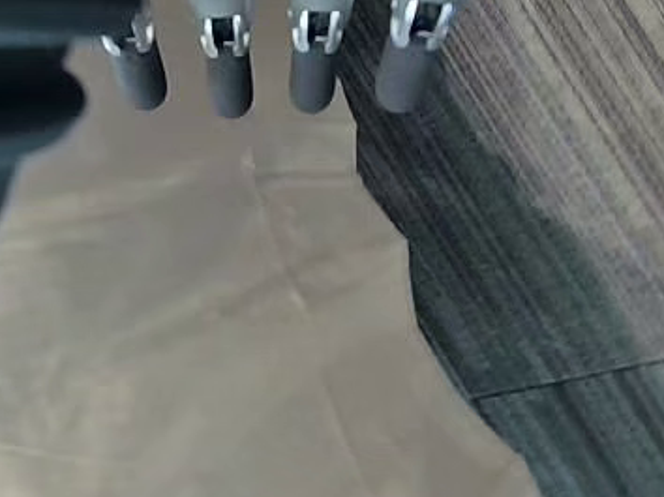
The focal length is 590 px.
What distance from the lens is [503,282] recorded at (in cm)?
70.2

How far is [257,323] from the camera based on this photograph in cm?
36.6

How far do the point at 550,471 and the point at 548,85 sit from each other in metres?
0.450

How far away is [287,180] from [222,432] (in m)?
0.171

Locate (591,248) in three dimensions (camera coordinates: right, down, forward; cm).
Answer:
(25.5, -0.2, 65.5)

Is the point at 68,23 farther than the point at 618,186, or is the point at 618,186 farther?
the point at 618,186

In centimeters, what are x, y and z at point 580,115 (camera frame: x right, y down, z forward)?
(23.3, -13.0, 61.3)

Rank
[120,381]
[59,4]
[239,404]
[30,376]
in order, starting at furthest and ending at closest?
[239,404], [120,381], [30,376], [59,4]

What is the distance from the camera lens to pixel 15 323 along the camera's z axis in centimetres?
27.0

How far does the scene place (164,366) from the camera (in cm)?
31.8

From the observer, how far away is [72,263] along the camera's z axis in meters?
0.293

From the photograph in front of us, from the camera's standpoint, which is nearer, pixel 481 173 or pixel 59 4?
pixel 59 4

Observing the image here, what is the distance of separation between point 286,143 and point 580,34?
0.336m

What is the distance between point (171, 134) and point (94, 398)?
159 mm

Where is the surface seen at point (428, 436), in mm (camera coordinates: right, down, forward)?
(64, 129, 442)

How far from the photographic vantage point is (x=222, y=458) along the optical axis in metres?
0.331

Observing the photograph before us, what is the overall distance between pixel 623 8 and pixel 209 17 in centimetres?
54.2

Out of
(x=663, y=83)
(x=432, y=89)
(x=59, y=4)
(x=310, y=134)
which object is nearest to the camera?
(x=59, y=4)

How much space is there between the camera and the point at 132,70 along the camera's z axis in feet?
0.481

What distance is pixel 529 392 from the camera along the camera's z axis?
743mm

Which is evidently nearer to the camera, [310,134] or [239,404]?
[239,404]

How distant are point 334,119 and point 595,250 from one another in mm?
337

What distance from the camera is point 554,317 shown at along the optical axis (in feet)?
2.287
